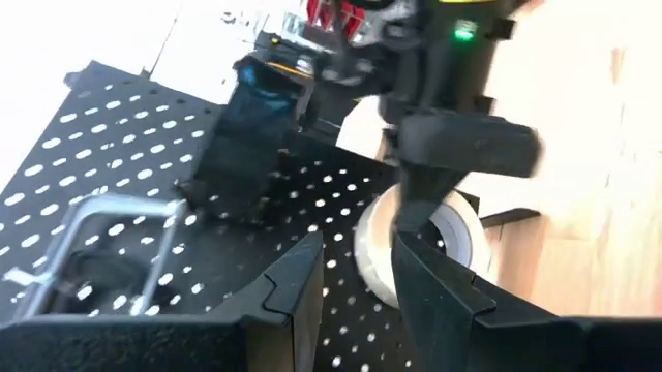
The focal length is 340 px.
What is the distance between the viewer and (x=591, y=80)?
295mm

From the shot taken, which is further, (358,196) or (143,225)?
(358,196)

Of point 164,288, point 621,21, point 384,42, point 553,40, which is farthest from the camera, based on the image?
point 553,40

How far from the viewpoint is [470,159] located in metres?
0.127

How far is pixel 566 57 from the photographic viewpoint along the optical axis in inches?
13.13

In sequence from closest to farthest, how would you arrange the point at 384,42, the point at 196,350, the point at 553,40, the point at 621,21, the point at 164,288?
1. the point at 196,350
2. the point at 384,42
3. the point at 164,288
4. the point at 621,21
5. the point at 553,40

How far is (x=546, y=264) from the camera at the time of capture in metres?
0.277

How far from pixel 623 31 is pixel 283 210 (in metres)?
0.322

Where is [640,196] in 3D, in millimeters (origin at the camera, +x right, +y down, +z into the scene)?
(208, 5, 224)

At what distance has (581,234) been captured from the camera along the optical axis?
256mm

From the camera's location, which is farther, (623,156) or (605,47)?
(605,47)

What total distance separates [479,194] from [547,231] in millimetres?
115

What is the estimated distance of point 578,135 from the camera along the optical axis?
288 mm

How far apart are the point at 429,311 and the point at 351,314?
20.0 cm

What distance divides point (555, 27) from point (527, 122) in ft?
0.367

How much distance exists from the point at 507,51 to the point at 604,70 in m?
0.175

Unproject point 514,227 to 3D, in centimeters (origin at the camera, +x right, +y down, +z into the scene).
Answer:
(17.6, 3.8, 32.4)

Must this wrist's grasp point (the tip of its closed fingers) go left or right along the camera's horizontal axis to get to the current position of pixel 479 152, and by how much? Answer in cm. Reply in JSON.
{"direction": "right", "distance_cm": 4.5}

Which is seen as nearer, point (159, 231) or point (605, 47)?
point (159, 231)

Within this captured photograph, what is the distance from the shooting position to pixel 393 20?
0.180 meters

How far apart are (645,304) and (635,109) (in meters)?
0.143

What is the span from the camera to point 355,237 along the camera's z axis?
0.928ft

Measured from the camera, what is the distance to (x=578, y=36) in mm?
326

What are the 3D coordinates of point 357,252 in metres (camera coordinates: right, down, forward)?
(0.019, 0.052, 0.275)

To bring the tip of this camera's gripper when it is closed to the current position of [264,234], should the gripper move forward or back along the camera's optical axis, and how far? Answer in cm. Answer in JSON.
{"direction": "forward", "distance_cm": 15.3}

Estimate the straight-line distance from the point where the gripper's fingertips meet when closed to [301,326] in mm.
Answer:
48

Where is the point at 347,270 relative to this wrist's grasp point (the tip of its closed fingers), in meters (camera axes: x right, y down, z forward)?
(0.001, 0.048, 0.166)
